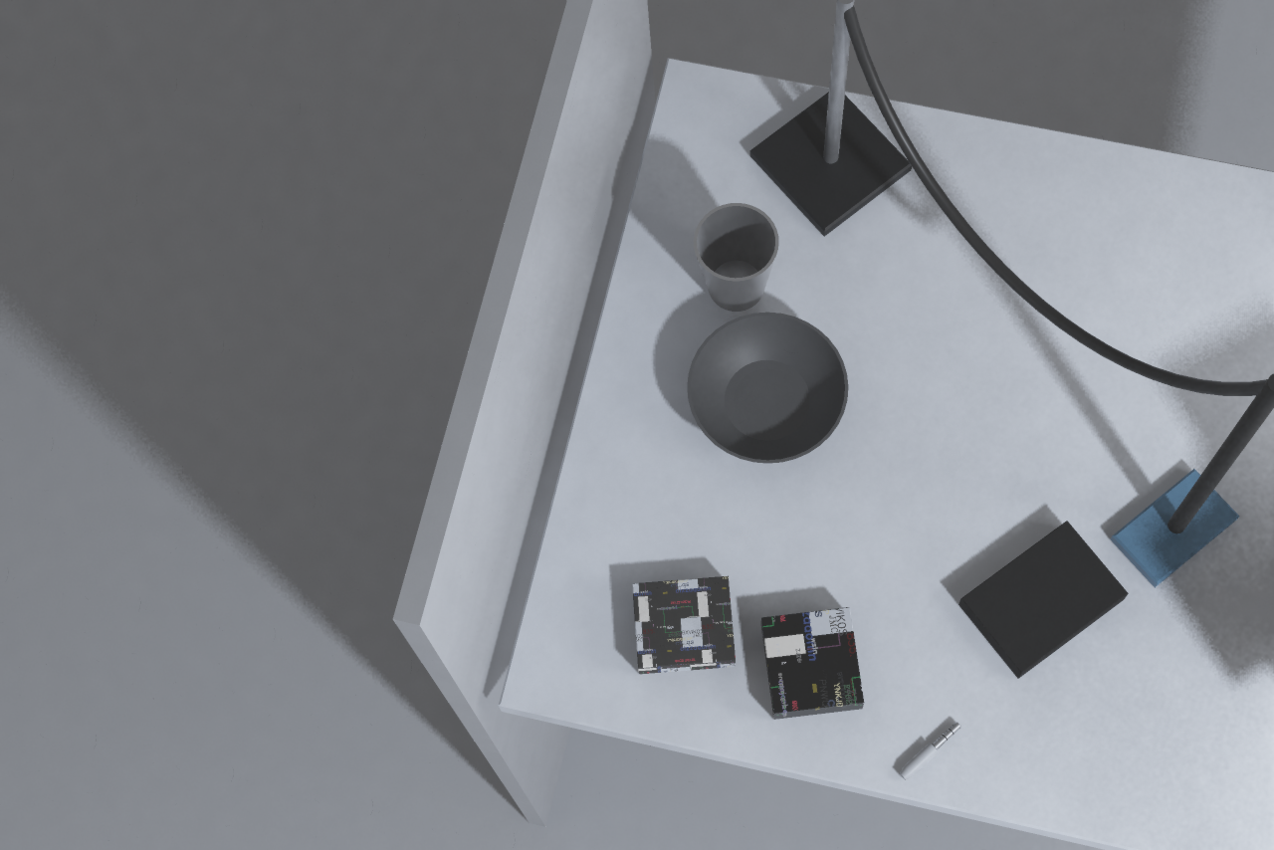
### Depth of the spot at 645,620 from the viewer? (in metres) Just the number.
1.75

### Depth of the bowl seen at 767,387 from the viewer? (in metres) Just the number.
1.83

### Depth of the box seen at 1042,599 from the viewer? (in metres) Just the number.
1.74

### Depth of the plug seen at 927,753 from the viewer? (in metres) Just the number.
1.71

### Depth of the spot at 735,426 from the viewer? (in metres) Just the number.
1.82

